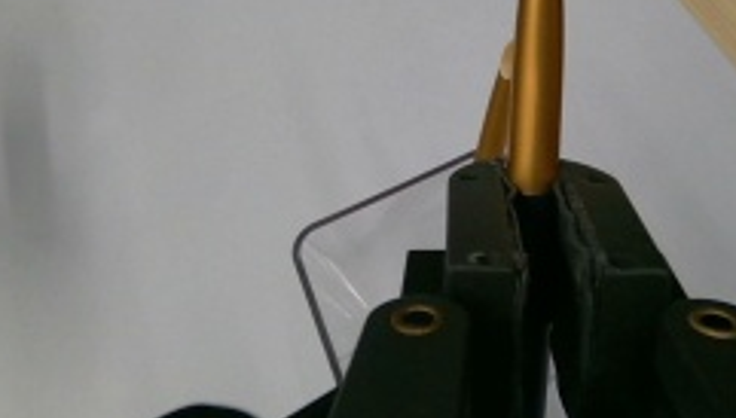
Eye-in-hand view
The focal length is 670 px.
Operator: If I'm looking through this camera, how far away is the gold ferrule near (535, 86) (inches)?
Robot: Approx. 3.5 inches.
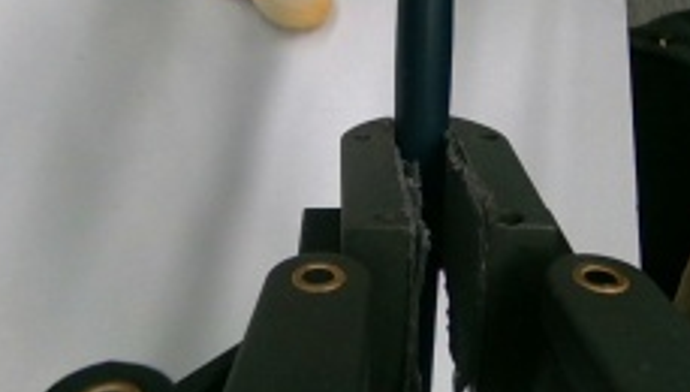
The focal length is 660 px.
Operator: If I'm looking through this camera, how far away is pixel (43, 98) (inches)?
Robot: Approx. 7.6 inches.
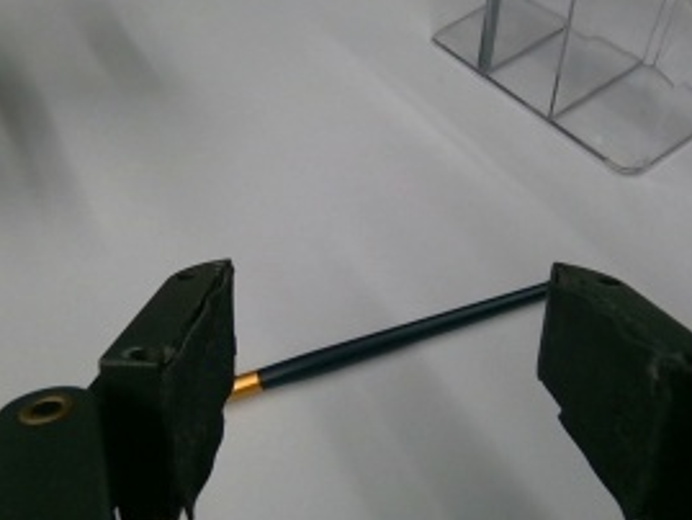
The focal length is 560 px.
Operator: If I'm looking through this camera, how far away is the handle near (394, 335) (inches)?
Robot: Approx. 7.5 inches.
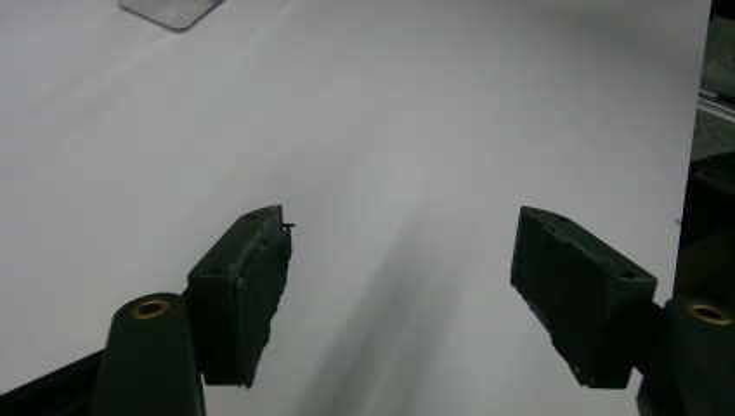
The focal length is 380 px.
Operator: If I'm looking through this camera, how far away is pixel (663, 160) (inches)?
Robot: Approx. 8.5 inches.
